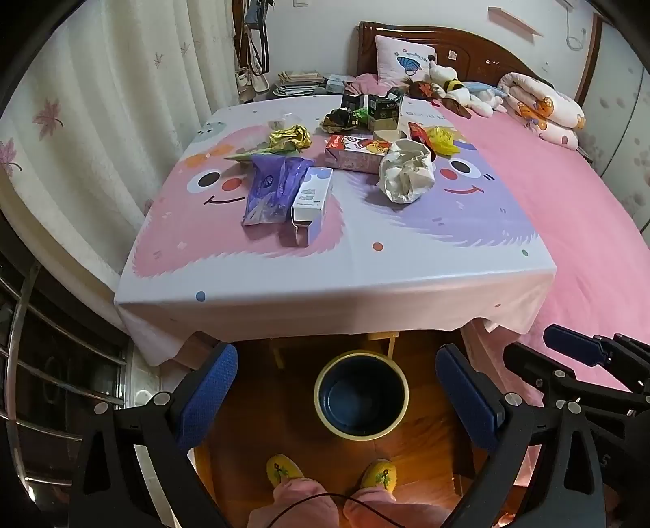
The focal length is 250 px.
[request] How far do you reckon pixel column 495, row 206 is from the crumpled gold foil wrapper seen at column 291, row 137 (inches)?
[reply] 13.4
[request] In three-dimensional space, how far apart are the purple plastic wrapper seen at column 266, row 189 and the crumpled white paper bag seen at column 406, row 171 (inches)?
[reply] 7.1
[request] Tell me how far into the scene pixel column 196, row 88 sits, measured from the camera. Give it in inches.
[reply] 19.5
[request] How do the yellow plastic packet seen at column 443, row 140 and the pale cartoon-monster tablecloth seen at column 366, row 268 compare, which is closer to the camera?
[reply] pale cartoon-monster tablecloth
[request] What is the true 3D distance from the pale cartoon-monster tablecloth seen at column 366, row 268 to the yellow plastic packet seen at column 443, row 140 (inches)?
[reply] 13.2
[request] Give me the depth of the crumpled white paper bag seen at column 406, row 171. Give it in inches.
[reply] 11.5
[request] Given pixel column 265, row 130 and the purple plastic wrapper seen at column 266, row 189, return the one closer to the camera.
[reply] purple plastic wrapper seen at column 266, row 189
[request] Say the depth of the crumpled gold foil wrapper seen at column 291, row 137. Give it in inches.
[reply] 14.6
